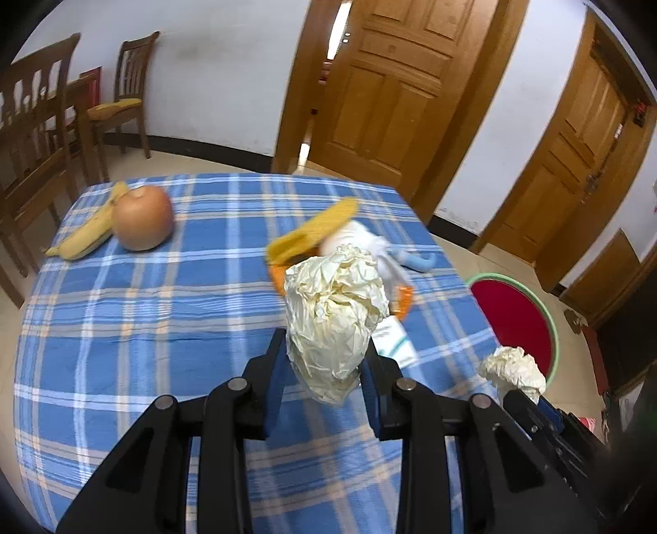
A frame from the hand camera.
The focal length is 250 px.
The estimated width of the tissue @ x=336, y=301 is 3.8cm.
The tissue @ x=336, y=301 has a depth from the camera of 10.1cm.
